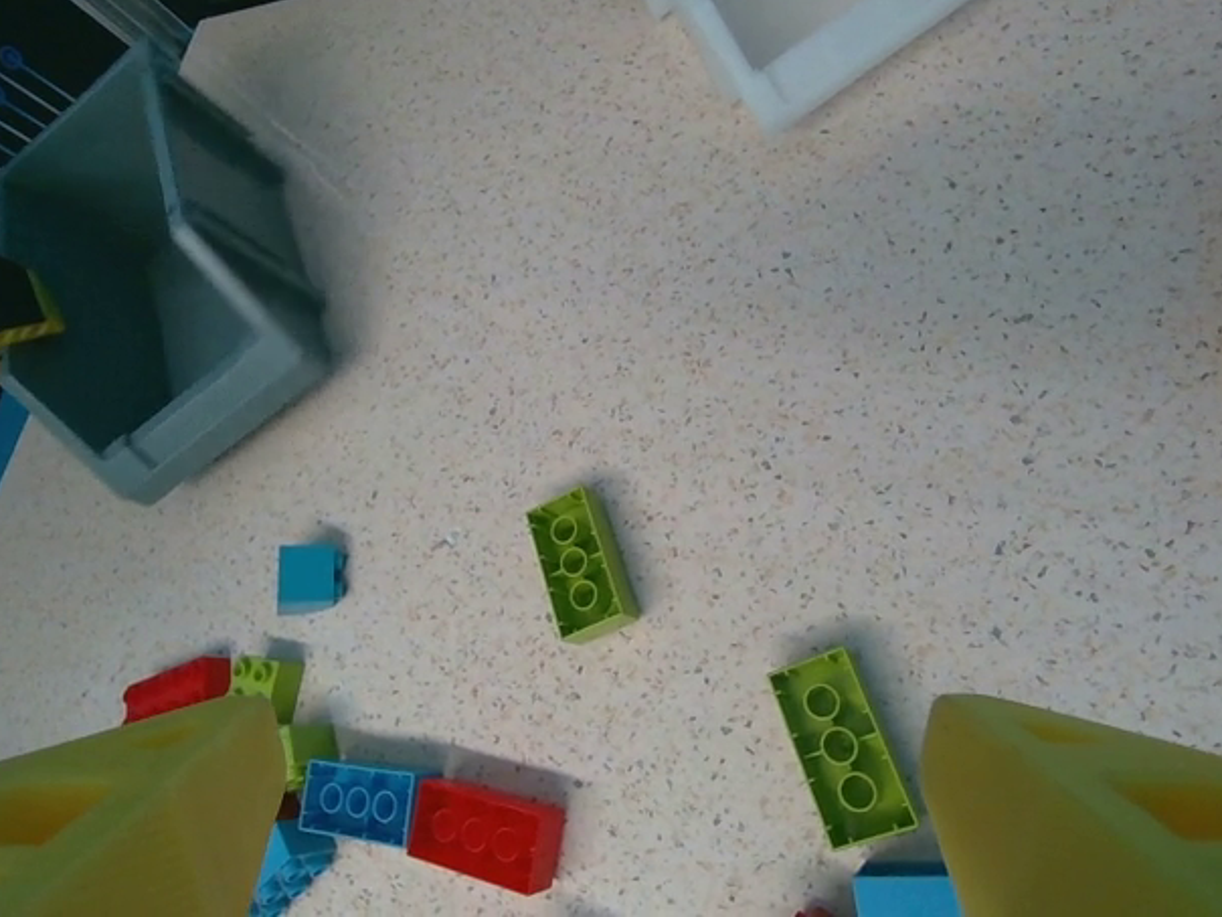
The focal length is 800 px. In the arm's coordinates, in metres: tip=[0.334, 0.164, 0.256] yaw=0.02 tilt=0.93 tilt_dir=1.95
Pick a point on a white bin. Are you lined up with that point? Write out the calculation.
White bin: at (790, 21)
Where the gripper would land if lowered straight down: (868, 755)
Error right in the picture: about 0.008 m (measured parallel to the ground, though from here the point appears left of the landing spot)
Error up in the picture: about 0.369 m
Picture right, in the arm's axes = (cos(yaw), sin(yaw)) = (cos(0.02), sin(0.02)) = (1.000, 0.020)
Picture up, in the arm's axes = (-sin(yaw), cos(yaw)) = (-0.020, 1.000)
Move = error right * picture right + error up * picture up = 0.008 * (1.000, 0.020) + 0.369 * (-0.020, 1.000) = (0.001, 0.369) m
New position = tip + move = (0.334, 0.164) + (0.001, 0.369) = (0.335, 0.533) m
Length of the move = sqrt(0.001^2 + 0.369^2) = 0.369 m
Lined up (within 0.02 m)? 0.369 >= 0.02, so no
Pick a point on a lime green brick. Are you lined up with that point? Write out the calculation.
Lime green brick: at (257, 675)
Where the gripper would land if lowered straight down: (868, 755)
Error right in the picture: about -0.304 m
Error up in the picture: about 0.043 m
Picture right, in the arm's axes = (cos(yaw), sin(yaw)) = (cos(0.02), sin(0.02)) = (1.000, 0.020)
Picture up, in the arm's axes = (-sin(yaw), cos(yaw)) = (-0.020, 1.000)
Move = error right * picture right + error up * picture up = -0.304 * (1.000, 0.020) + 0.043 * (-0.020, 1.000) = (-0.305, 0.037) m
New position = tip + move = (0.334, 0.164) + (-0.305, 0.037) = (0.029, 0.201) m
Length of the move = sqrt((-0.305)^2 + 0.037^2) = 0.307 m
Lined up (within 0.02 m)? 0.307 >= 0.02, so no
